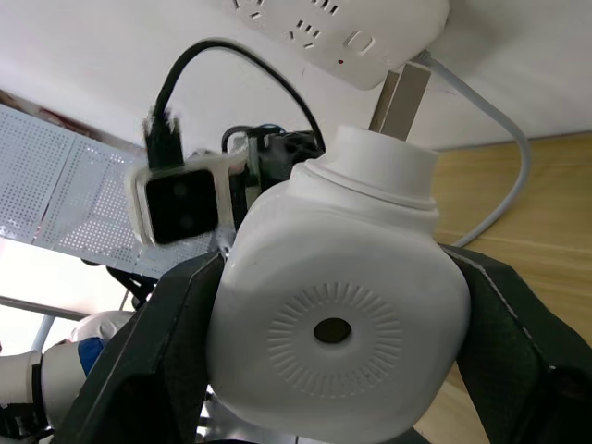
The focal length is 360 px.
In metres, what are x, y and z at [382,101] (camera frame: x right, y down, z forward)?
(0.022, -0.030, 0.091)

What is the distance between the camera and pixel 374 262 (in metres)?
0.07

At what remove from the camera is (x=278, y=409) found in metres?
0.09

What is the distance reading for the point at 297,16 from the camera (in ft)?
0.71

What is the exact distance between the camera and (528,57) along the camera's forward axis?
233mm

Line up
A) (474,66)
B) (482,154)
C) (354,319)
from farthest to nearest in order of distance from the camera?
1. (482,154)
2. (474,66)
3. (354,319)

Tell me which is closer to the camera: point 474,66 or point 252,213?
point 252,213

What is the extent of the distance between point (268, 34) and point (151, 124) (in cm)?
10.1

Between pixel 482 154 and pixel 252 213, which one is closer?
pixel 252 213

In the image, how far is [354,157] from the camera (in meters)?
0.08

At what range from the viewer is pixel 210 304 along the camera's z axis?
0.09 metres

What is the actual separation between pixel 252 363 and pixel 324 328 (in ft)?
0.06

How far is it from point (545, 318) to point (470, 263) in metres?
0.02

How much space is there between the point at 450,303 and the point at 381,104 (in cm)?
5.1

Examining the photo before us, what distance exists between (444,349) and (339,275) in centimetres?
2.9

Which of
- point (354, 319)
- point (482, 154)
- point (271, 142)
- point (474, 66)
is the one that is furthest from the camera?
point (482, 154)

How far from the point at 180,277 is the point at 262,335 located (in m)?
0.02

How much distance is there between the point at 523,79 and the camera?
0.26 m

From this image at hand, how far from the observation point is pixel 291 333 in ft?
0.26

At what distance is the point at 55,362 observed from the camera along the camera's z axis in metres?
0.30

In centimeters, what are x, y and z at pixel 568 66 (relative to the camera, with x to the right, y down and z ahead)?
(17.5, -9.9, 23.0)

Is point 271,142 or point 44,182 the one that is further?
point 44,182

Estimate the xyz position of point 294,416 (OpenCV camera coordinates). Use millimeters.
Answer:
(-1, 48, 87)
